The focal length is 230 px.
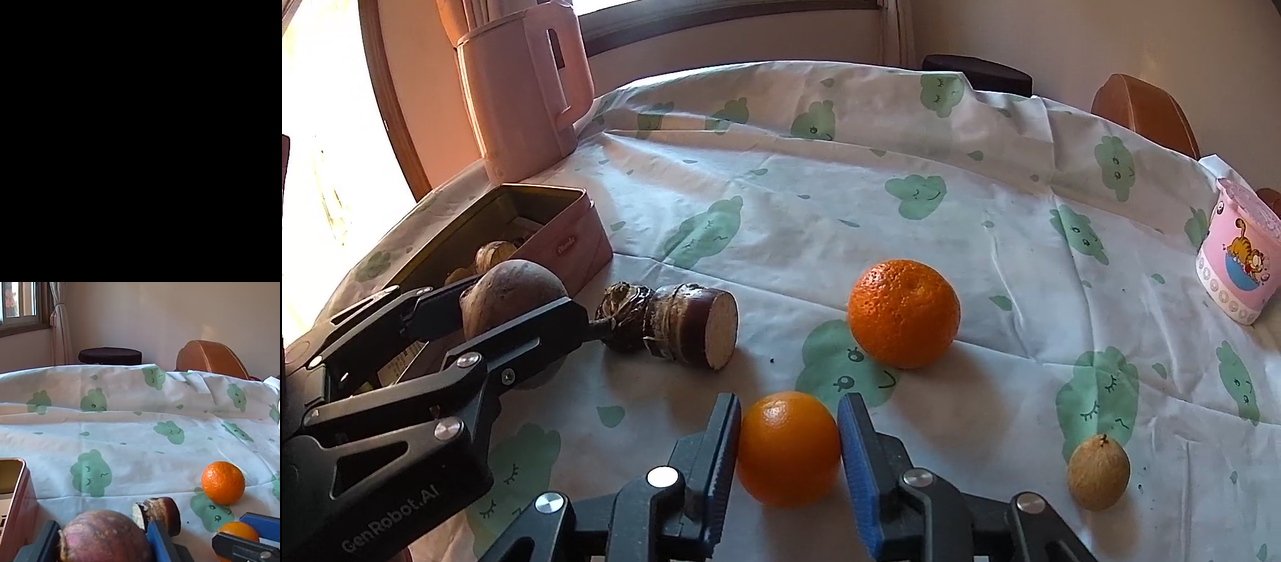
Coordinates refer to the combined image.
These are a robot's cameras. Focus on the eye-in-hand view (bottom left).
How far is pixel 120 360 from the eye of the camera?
1.981 meters

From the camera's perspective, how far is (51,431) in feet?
0.954

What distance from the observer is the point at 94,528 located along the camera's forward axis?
0.087 m

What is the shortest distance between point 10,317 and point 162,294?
4.925ft

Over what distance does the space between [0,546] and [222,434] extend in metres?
0.329

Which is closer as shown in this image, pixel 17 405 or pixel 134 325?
pixel 17 405

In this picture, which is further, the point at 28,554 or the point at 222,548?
the point at 222,548

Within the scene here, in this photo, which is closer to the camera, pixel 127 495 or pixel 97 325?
pixel 127 495

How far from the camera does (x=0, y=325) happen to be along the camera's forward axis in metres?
1.424

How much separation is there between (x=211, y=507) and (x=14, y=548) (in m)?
0.177

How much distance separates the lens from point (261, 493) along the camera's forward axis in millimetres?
229

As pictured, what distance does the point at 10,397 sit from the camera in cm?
34.3

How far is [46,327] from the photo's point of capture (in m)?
1.992

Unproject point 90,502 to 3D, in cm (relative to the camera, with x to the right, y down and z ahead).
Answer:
(-4.4, 7.2, 19.1)

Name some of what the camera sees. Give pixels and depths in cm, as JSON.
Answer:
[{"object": "open metal tin", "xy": [21, 489], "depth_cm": 14.0}, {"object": "white cloth", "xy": [118, 433], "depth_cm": 31.2}, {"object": "round purple-brown fruit", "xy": [107, 554], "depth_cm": 7.8}]

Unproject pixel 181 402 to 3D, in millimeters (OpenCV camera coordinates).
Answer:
(73, -36, 402)

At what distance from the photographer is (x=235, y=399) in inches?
17.05

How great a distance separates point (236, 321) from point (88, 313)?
1.584 m
